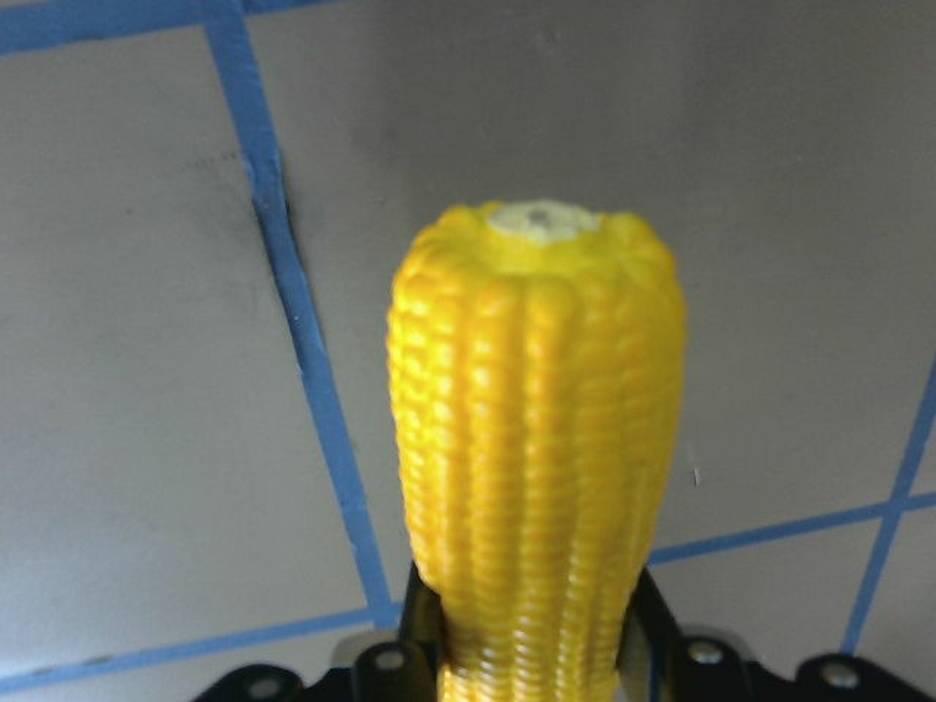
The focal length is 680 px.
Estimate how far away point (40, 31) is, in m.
0.162
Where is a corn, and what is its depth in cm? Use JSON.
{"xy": [537, 315], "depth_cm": 9.8}
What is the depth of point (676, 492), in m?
0.284
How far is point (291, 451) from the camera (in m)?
0.240
